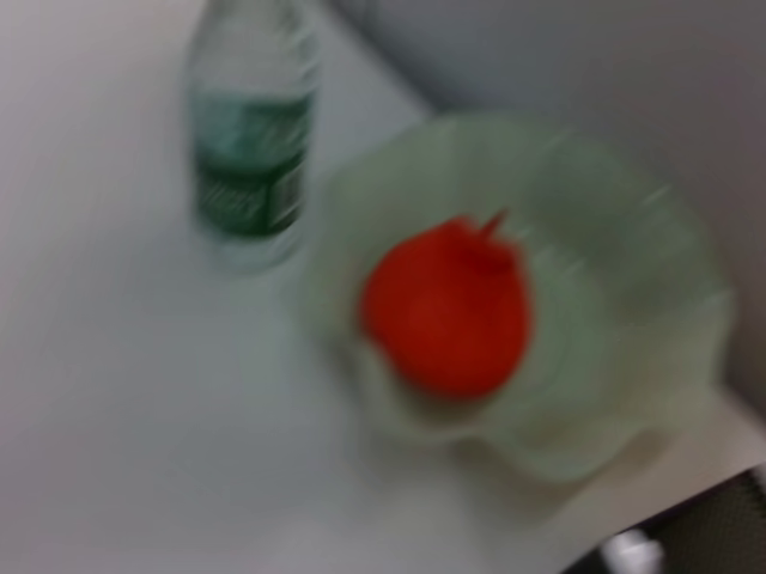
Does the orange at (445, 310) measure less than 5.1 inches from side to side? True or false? true
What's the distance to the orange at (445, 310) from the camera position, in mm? 341 millimeters
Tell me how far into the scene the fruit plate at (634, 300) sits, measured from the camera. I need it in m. 0.408 meters
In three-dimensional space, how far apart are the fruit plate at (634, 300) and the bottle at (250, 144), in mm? 227 millimeters
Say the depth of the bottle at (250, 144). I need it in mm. 329 millimeters
